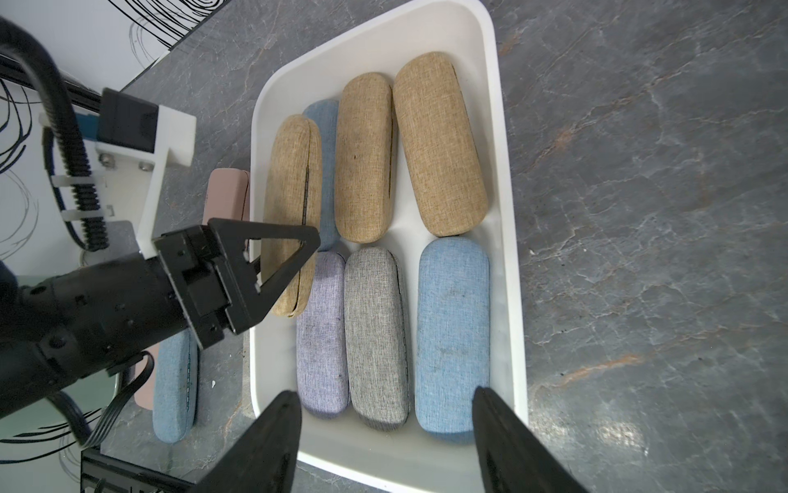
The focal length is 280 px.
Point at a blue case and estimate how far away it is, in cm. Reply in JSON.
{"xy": [452, 331], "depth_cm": 22.5}
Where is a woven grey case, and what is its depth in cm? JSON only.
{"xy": [373, 279], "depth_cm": 25.5}
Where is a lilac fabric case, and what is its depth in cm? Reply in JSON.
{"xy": [321, 356], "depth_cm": 27.4}
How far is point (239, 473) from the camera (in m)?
0.061
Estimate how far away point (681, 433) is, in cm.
19.0
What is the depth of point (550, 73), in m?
0.240
